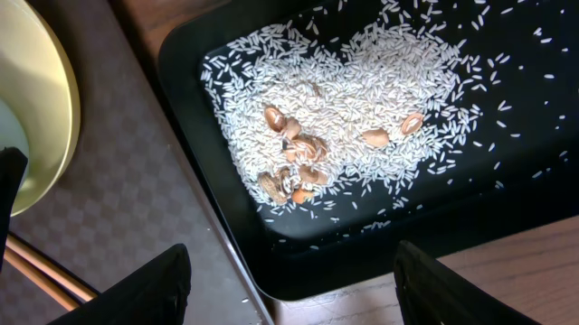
Less than 40 centimeters from the camera: is that where point <470, 43> is?
Answer: yes
Find the depth of point <451, 306>.
Answer: Point <451, 306> lies at roughly 6.3 centimeters from the camera.
From this vantage point, how far off is point <573, 236>?
Answer: As far as I can tell, point <573, 236> is 21.8 centimeters from the camera.
How far does point <315, 163> lie from the point of view of this shot?
Answer: Point <315, 163> is at a depth of 21.0 centimeters.
Depth reading at point <199, 168>?
Answer: Seen from the camera, point <199, 168> lies at a depth of 21.6 centimeters.
Work out how far point <309, 138> is from the camera's viewpoint.
Answer: From where the picture was taken, point <309, 138> is about 20.4 centimeters away.
Point <520, 80> is how far from the camera?
Answer: From the lens, point <520, 80> is about 19.5 centimeters away.
Point <520, 80> and point <470, 43>: distance?
Answer: The distance separating point <520, 80> and point <470, 43> is roughly 4.3 centimeters.
